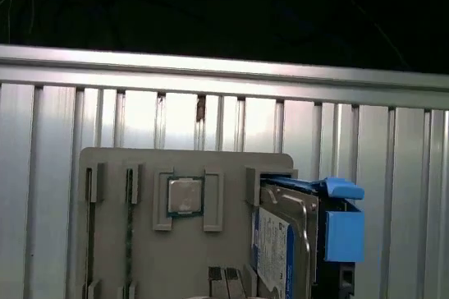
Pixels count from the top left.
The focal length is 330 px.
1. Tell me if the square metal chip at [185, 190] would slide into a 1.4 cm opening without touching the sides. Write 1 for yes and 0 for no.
0
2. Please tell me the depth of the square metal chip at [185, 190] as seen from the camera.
0.308 m
